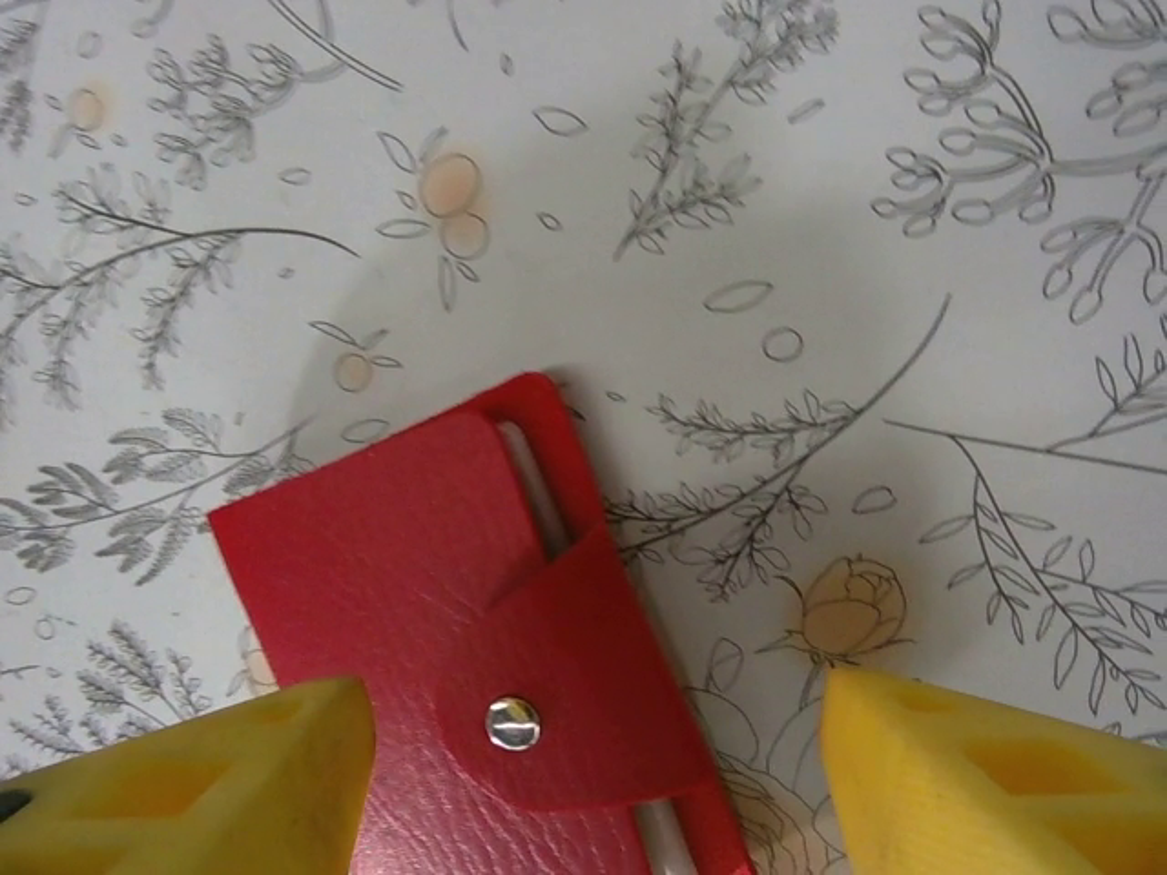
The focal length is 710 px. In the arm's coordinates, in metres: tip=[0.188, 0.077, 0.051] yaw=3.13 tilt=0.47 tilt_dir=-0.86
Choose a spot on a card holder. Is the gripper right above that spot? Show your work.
Card holder: pixel (438, 584)
Spot straight below the gripper: (648, 634)
Error right in the picture ~ -0.038 m
Error up in the picture ~ 0.007 m
Picture right, in the arm's axes = (cos(yaw), sin(yaw)) = (cos(3.13), sin(3.13)) = (-1.000, 0.012)
Picture up, in the arm's axes = (-sin(yaw), cos(yaw)) = (-0.012, -1.000)
Move = error right * picture right + error up * picture up = -0.038 * (-1.000, 0.012) + 0.007 * (-0.012, -1.000) = (0.038, -0.007) m
New position = tip + move = (0.188, 0.077) + (0.038, -0.007) = (0.226, 0.070) m
Length of the move = sqrt(0.038**2 + (-0.007)**2) = 0.039 m
Lined up (within 0.02 m)? 0.039 >= 0.02, so no
